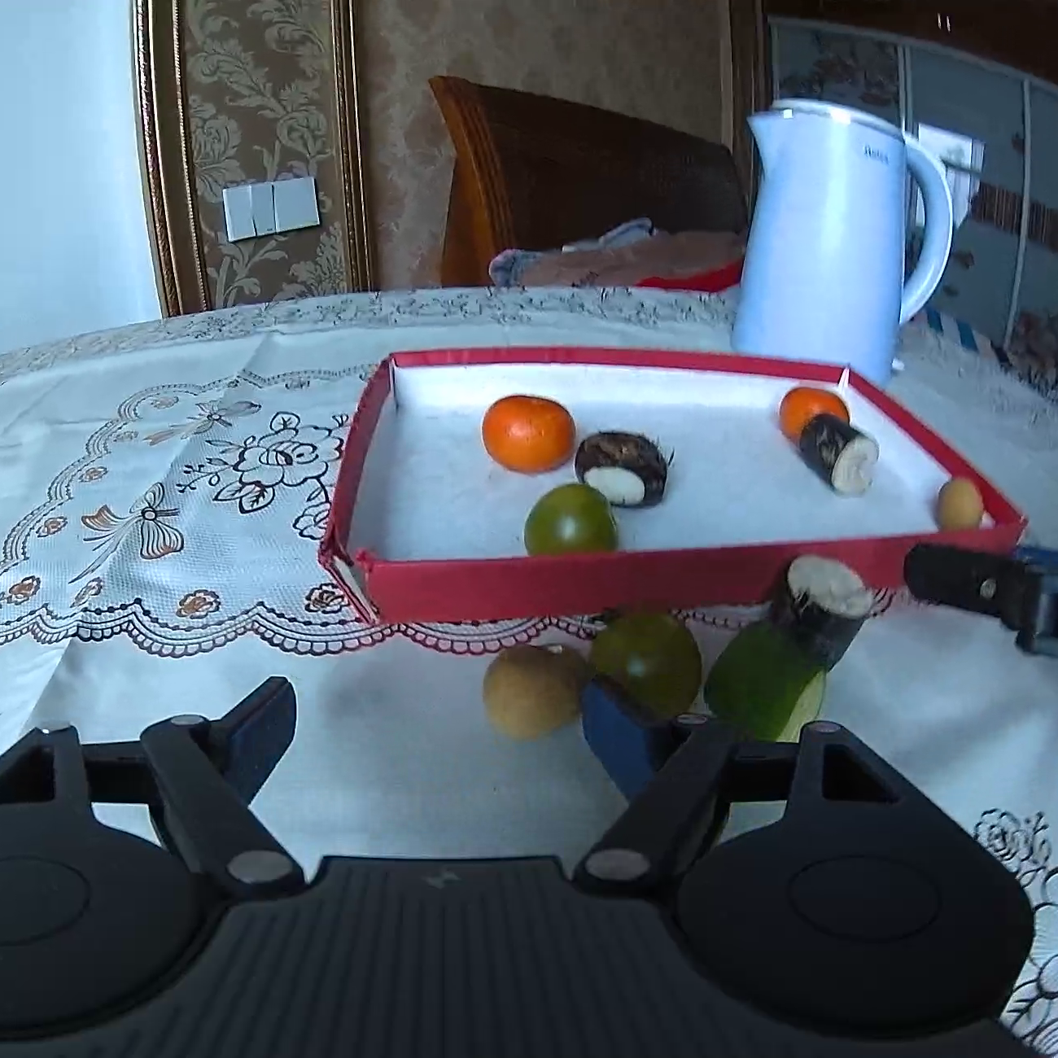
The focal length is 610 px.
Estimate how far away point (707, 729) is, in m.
0.091
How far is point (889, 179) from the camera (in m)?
0.303
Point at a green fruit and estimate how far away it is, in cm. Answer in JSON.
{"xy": [570, 521], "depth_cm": 21.0}
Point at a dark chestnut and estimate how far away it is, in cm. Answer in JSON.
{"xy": [622, 468], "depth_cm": 25.0}
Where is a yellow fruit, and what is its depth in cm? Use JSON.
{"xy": [960, 504], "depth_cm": 22.1}
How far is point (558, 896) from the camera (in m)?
0.055
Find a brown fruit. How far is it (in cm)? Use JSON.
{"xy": [533, 692], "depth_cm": 16.0}
